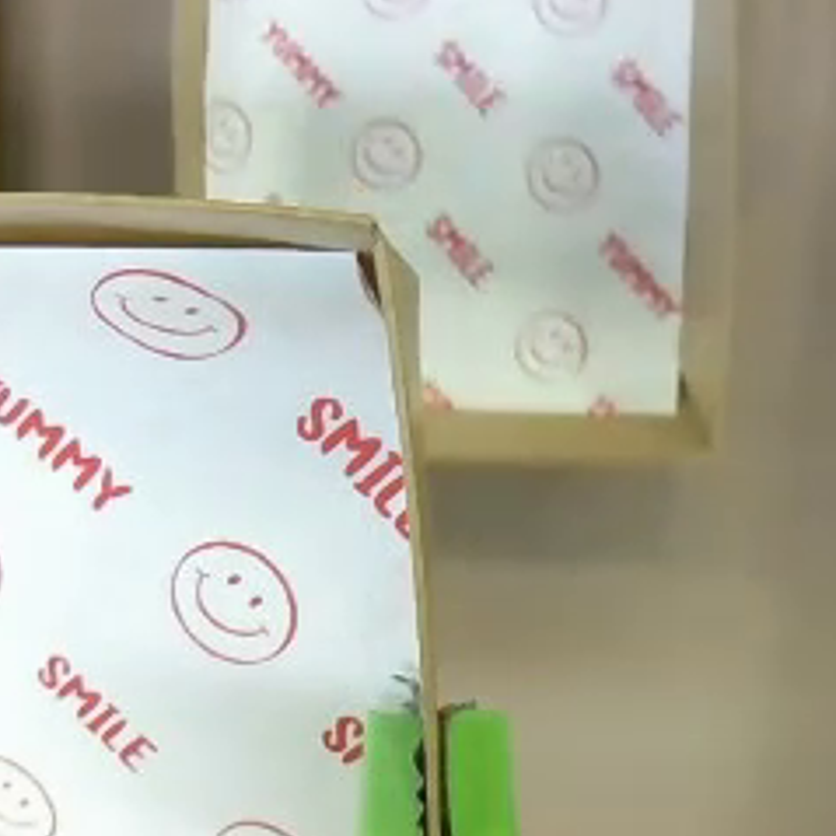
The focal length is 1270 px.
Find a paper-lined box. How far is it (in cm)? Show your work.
Position in the image: (459, 40)
Edge pixels: (176, 150), (732, 150)
Apparent size = 732 − 176 = 556 px
Actual size ≈ 14.5 cm
Depth = focal length × actual size / apparent size = 1270 × 14.5 / 556 = 33.1 cm
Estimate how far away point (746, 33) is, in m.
0.298
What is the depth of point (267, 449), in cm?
14.2
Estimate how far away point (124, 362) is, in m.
0.139
